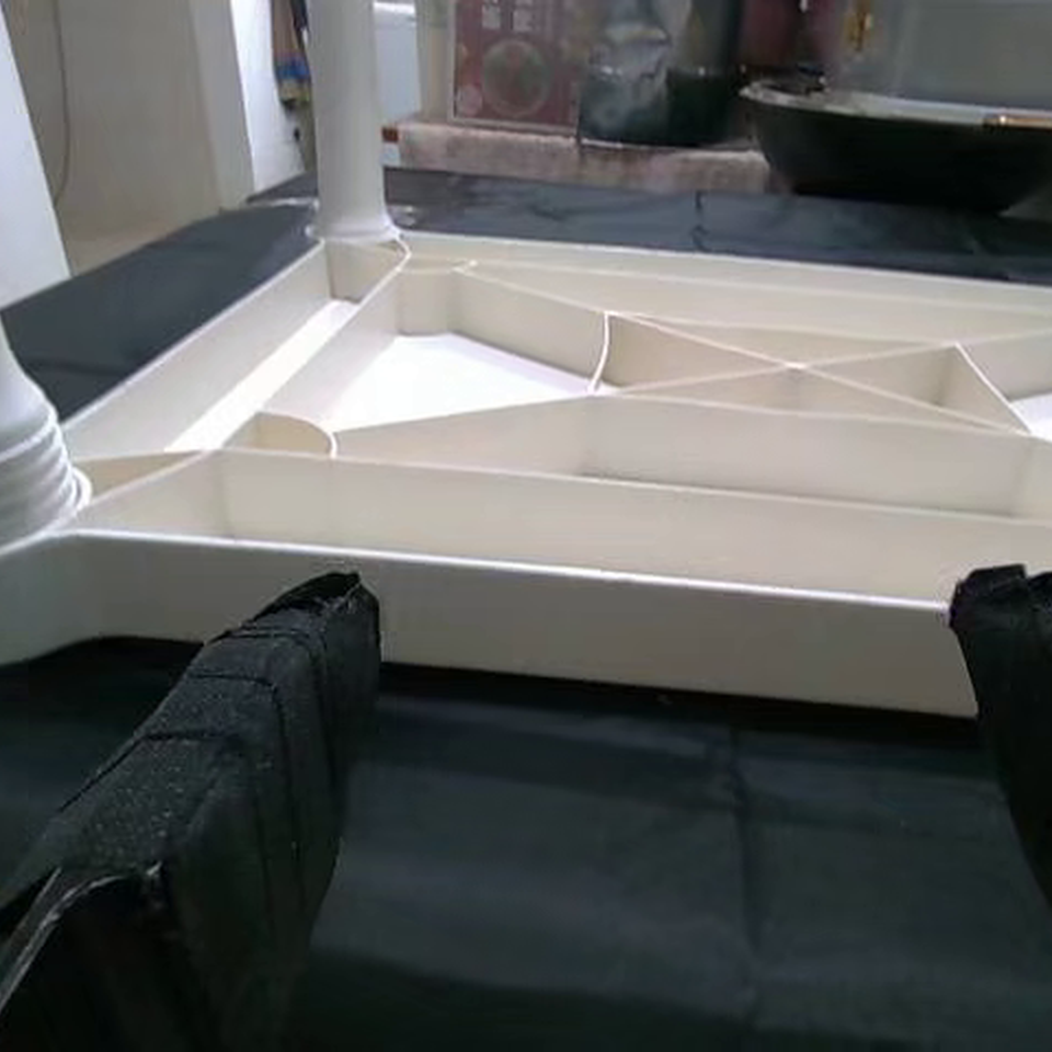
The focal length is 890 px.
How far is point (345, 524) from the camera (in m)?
0.237
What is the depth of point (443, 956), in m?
0.170
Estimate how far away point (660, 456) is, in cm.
28.9
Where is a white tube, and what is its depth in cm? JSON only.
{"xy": [353, 213], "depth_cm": 48.1}
